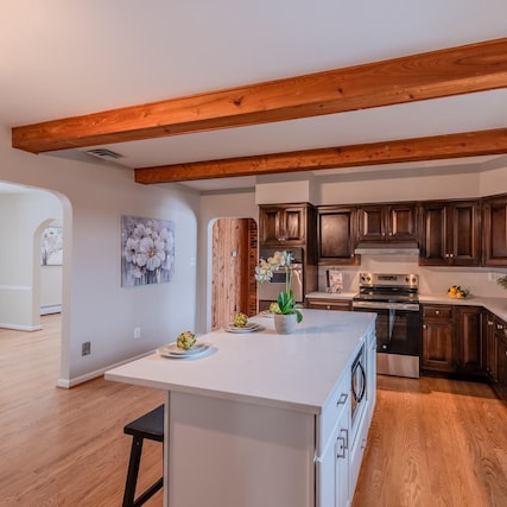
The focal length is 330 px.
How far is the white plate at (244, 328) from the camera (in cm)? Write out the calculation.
Edges: (225, 330), (262, 326)
True size ≈ 26.1 cm
Size in the image = √((262 - 225)² + (330 - 326)²) = 37 px
Distance from the camera = focal length · true size / size in the image = 330 · 26.1 / 37 = 232.8 cm
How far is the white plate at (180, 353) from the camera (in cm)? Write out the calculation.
Edges: (157, 351), (211, 350)
True size ≈ 27.8 cm
Size in the image = √((211 - 157)² + (351 - 350)²) = 54 px
Distance from the camera = focal length · true size / size in the image = 330 · 27.8 / 54 = 169.9 cm
